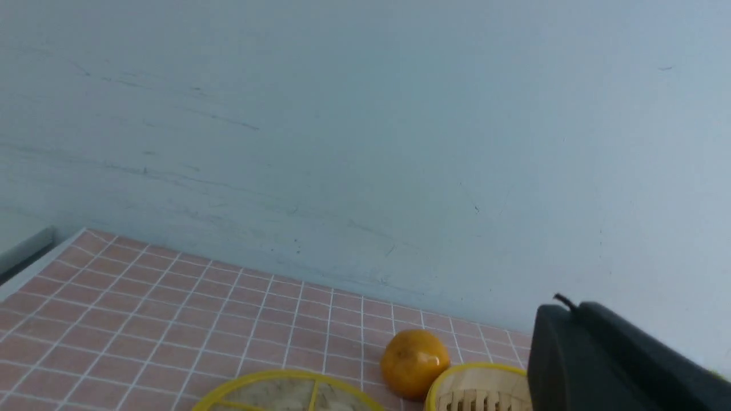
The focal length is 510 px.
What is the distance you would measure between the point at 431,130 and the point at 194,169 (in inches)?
12.07

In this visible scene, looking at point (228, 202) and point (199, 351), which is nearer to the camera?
point (199, 351)

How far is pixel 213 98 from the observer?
2.063 feet

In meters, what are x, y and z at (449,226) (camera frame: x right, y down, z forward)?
(0.110, 0.020, 0.699)

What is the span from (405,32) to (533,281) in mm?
387

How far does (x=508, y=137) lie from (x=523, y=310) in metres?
0.26

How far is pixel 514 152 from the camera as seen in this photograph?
2.162 feet

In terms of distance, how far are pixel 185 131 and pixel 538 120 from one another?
440 millimetres

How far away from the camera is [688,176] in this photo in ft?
2.22

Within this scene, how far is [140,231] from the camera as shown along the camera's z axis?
696 millimetres

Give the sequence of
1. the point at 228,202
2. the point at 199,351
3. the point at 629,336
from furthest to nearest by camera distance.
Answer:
the point at 228,202
the point at 199,351
the point at 629,336

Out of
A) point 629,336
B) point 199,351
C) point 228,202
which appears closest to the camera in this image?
point 629,336

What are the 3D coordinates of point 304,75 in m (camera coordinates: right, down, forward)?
(-0.076, -0.164, 0.618)

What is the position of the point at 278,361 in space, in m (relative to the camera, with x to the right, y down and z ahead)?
(-0.095, 0.160, 0.552)

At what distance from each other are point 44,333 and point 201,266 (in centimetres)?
21.8

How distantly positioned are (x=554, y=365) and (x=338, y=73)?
559 mm

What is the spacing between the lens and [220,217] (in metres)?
0.69

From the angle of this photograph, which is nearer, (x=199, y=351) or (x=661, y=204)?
(x=199, y=351)

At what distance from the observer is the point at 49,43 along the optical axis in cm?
60.3

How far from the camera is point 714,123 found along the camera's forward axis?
64.9 cm

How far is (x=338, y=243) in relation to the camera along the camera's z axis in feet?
2.32

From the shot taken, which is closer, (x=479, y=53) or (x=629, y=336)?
(x=629, y=336)

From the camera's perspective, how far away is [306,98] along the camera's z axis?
62.9 centimetres
